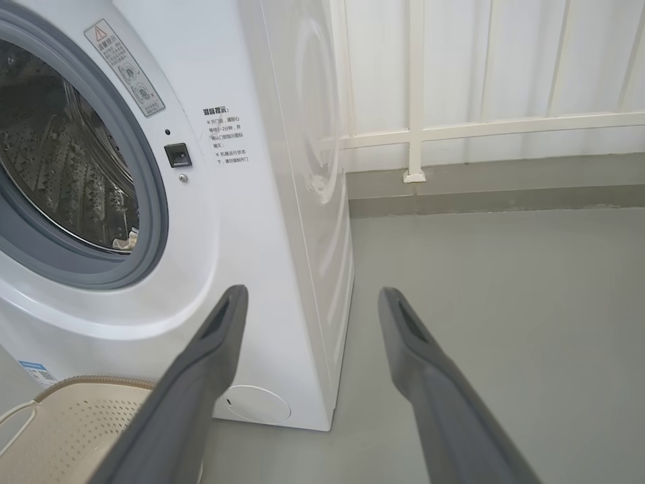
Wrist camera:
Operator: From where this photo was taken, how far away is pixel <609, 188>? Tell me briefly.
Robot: It's about 93.1 cm away.
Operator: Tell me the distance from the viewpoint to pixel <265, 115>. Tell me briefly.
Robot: Roughly 26.7 cm.
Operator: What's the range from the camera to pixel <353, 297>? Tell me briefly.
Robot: Approximately 79.4 cm.
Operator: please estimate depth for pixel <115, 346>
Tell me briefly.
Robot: About 47.3 cm from the camera.
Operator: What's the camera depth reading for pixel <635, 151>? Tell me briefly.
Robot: Looks like 107.2 cm.
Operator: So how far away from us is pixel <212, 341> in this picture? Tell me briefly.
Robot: That's 7.7 cm.
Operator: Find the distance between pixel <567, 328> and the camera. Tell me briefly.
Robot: It's about 63.2 cm away.
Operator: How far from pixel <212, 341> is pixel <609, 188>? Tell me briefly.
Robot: Around 119.6 cm.
